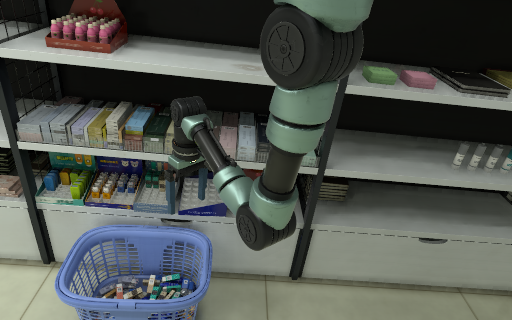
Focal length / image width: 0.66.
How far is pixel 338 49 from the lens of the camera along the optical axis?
0.38 m

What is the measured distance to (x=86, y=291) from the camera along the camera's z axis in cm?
121.3

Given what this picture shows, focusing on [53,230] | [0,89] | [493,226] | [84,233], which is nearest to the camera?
[0,89]

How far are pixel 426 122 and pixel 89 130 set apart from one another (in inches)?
48.40

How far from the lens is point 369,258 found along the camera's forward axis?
52.09 inches

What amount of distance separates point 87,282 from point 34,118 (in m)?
0.56

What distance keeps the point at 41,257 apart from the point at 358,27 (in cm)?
138.4

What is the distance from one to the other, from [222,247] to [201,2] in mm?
859

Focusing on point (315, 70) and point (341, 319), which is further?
point (341, 319)

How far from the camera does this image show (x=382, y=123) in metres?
1.38

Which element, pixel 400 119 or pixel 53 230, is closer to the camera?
pixel 53 230

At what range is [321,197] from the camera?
135.3cm

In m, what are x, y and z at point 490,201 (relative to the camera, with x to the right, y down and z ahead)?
(1.017, 0.180, 1.494)

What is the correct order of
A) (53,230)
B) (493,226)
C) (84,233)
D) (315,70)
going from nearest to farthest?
(315,70), (84,233), (53,230), (493,226)

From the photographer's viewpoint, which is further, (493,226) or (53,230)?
(493,226)

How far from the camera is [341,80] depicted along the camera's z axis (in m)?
0.95

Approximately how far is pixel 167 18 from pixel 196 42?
0.395ft

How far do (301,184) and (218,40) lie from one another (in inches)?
25.04

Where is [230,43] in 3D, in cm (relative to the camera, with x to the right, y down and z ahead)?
(-8.9, -40.8, 120.7)

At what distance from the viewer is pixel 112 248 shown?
47.64 inches

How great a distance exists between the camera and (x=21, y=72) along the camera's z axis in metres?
1.25

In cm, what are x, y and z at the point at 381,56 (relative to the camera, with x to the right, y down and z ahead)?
(45.2, -37.2, 124.0)

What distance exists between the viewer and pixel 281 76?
0.41 metres
